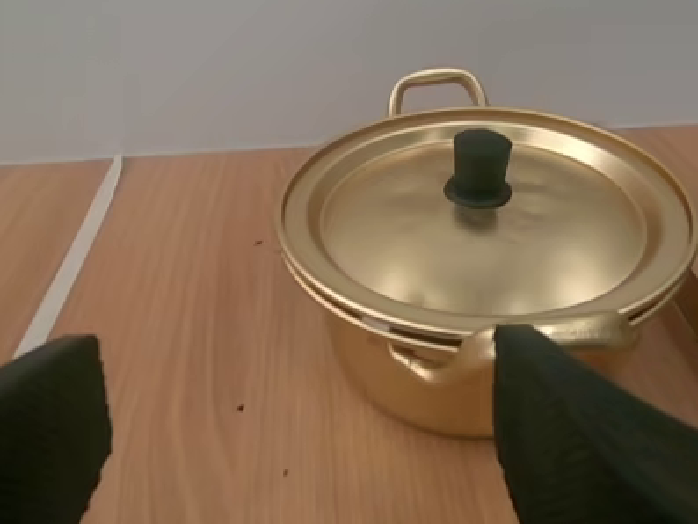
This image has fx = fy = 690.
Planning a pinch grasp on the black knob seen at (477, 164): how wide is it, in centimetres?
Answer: 2.1 cm.
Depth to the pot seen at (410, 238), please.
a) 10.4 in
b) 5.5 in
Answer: a
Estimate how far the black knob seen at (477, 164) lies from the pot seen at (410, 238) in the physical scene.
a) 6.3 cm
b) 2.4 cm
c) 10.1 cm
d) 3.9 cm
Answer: d
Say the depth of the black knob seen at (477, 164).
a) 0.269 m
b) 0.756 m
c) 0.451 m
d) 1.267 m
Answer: a
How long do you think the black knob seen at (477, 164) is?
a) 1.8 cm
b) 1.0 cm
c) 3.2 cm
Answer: c
